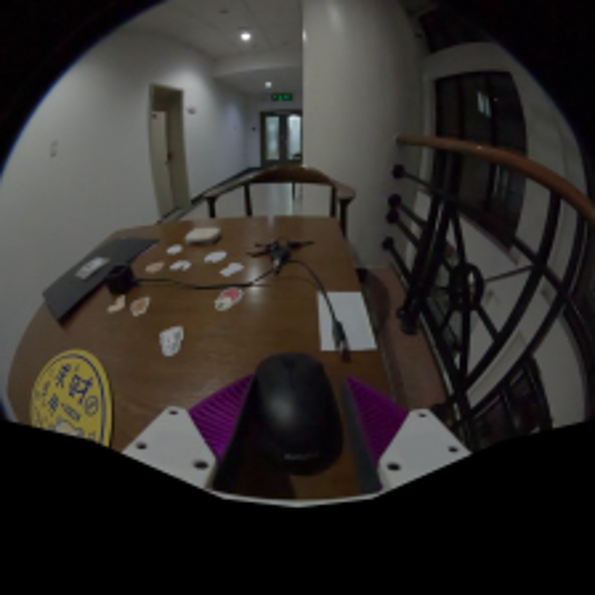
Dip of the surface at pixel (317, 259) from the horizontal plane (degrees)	0 degrees
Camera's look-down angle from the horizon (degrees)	37 degrees
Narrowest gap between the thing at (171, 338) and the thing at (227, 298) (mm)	52 mm
